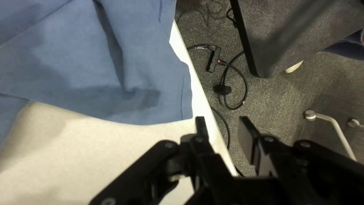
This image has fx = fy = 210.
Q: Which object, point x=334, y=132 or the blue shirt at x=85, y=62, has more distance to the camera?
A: Point x=334, y=132.
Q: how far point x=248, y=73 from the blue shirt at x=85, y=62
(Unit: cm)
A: 115.6 cm or so.
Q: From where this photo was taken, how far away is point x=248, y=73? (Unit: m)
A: I'd say 1.268 m.
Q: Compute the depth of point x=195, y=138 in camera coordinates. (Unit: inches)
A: The camera is 5.0 in from point x=195, y=138.
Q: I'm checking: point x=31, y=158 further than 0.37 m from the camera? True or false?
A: false
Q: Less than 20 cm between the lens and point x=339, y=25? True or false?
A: false
